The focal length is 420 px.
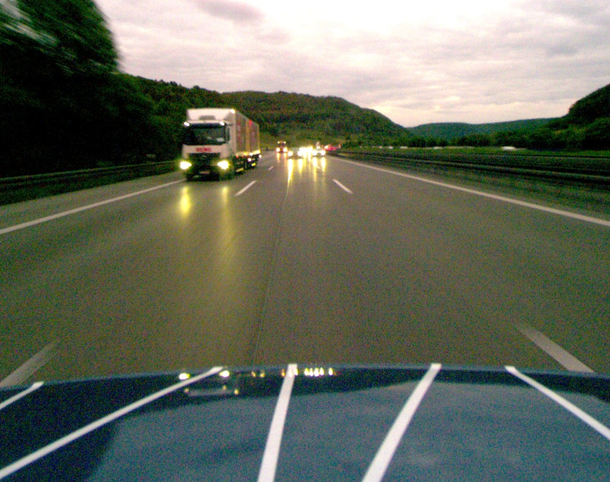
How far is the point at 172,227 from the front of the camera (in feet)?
30.5

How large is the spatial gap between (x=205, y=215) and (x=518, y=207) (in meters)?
8.23

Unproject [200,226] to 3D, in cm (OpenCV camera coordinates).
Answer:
(-230, -34, 936)

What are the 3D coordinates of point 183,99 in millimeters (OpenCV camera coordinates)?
(-16050, -18333, 52734)

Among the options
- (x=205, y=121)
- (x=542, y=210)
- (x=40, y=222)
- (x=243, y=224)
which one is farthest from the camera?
(x=205, y=121)

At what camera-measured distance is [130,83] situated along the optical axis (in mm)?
31506

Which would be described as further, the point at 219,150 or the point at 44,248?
the point at 219,150

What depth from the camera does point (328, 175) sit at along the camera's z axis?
24315mm

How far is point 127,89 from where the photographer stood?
3073 centimetres

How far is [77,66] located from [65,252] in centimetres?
2089

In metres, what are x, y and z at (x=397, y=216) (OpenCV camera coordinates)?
(2.21, -0.63, 10.43)

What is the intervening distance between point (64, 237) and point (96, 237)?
67 centimetres

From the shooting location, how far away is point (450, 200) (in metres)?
13.2

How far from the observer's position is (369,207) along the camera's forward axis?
39.1 feet

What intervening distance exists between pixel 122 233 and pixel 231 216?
8.57 feet

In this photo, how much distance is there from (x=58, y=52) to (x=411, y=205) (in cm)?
2324

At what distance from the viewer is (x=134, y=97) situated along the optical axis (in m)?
32.1

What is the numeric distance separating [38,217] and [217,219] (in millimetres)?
4775

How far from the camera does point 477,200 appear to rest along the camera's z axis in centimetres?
1292

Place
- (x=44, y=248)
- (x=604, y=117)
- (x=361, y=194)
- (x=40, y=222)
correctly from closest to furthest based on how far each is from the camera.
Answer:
(x=44, y=248) → (x=40, y=222) → (x=361, y=194) → (x=604, y=117)

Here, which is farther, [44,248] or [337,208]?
[337,208]

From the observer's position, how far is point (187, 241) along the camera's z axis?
26.0ft

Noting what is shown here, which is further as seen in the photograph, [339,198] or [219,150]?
[219,150]
